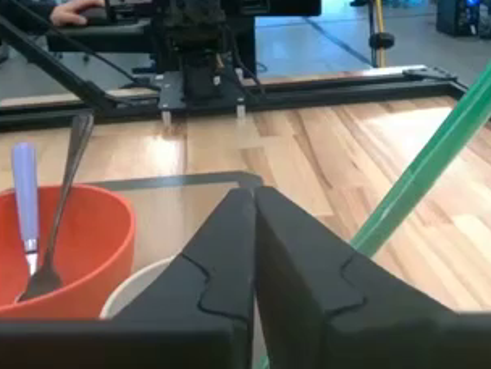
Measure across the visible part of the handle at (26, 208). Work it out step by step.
Real span ≈ 8.2 cm
Endpoints: (22, 143), (29, 249)
Apparent span = √((29 − 22)² + (249 − 143)²) = 106 px
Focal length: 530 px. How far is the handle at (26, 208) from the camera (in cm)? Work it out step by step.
Depth = focal length × real span ÷ apparent span = 530 × 8.2 ÷ 106 = 41.0 cm
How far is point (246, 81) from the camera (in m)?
0.823
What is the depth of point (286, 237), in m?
0.081
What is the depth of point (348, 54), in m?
3.670
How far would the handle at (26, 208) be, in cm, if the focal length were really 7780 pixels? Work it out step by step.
Depth = focal length × real span ÷ apparent span = 7780 × 8.2 ÷ 106 = 601.8 cm
